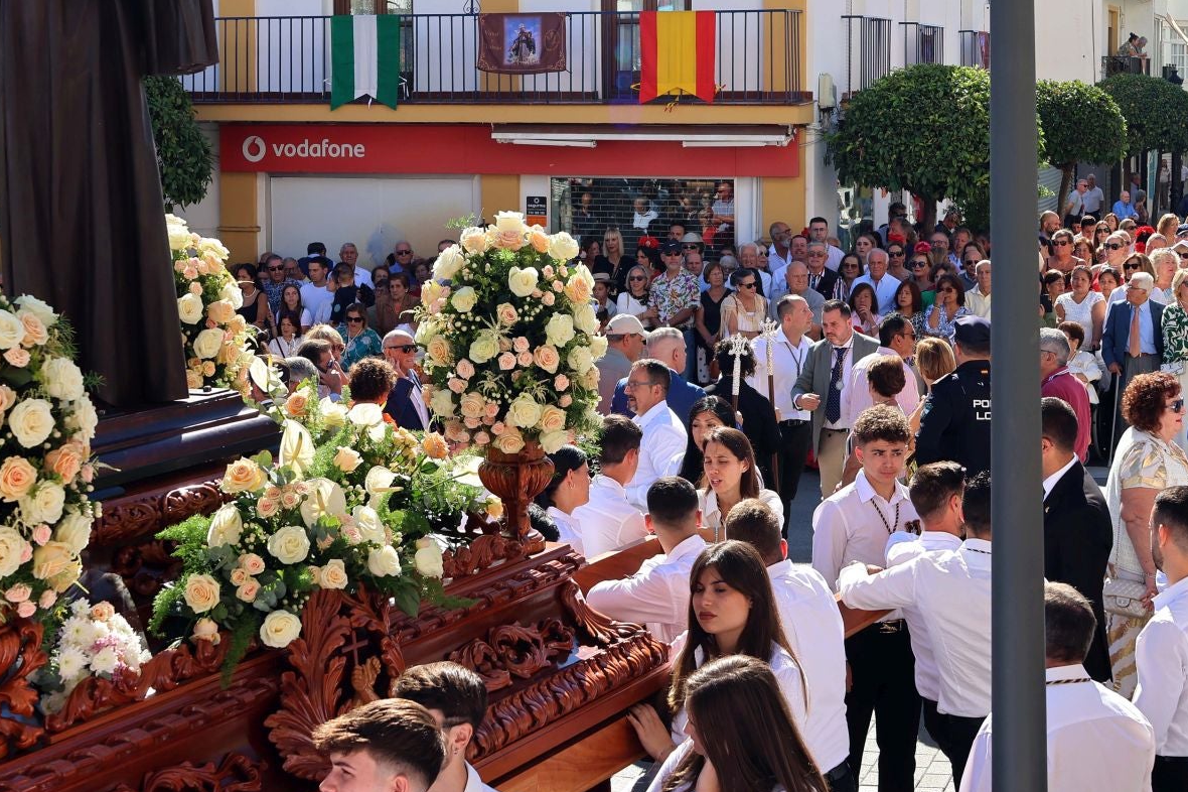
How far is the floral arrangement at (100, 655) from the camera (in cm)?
412.5
